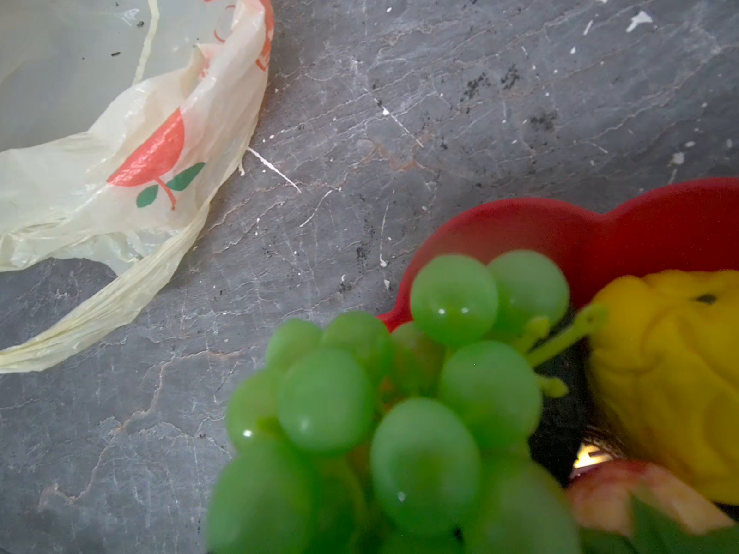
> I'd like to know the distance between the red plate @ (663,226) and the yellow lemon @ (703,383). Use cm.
5.6
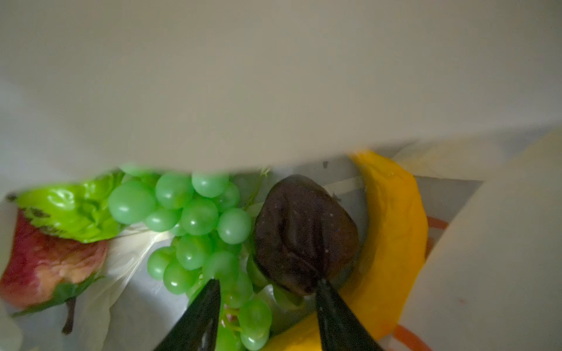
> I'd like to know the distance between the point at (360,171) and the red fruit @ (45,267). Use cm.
20.0
